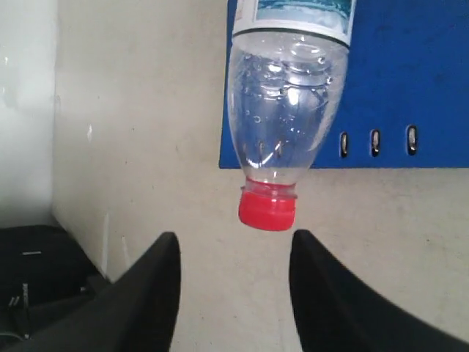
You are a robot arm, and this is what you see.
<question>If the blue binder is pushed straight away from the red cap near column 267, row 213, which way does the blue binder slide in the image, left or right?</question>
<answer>Right</answer>
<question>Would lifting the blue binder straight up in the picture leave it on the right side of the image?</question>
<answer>Yes</answer>
